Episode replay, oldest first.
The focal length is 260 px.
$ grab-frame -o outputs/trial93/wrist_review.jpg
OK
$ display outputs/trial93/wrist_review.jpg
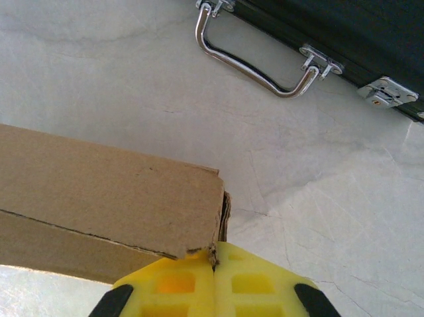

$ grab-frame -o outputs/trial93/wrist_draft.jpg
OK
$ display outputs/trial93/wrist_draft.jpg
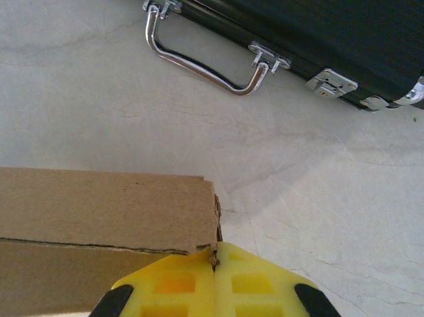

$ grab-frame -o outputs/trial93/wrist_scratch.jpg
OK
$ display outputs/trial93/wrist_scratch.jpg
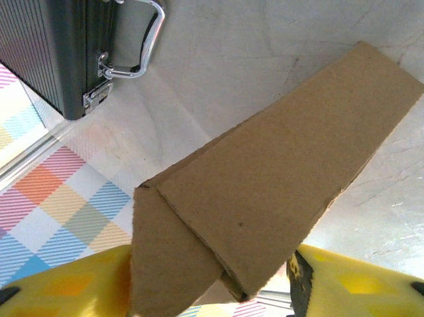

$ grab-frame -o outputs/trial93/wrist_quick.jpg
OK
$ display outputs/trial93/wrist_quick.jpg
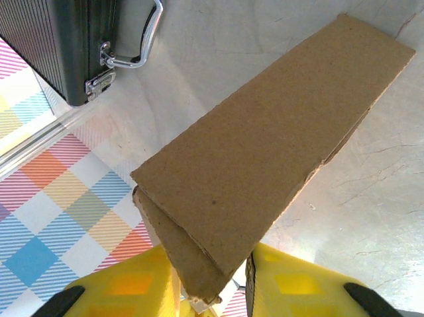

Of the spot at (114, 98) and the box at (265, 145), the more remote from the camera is the spot at (114, 98).
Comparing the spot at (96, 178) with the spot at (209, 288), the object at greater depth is the spot at (96, 178).
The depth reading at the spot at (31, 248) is 26.1 inches.
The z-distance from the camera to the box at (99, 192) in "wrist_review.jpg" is 3.5 inches.
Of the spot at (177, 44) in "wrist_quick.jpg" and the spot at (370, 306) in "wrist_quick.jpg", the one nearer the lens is the spot at (370, 306) in "wrist_quick.jpg".
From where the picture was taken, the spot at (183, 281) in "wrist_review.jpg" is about 2.8 inches away.
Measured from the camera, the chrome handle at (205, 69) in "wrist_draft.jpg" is 8.6 inches away.
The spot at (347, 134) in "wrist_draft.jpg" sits 9.0 inches from the camera.
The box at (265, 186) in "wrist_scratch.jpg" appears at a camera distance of 3.5 inches.
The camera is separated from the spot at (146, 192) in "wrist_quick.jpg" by 3.3 inches.
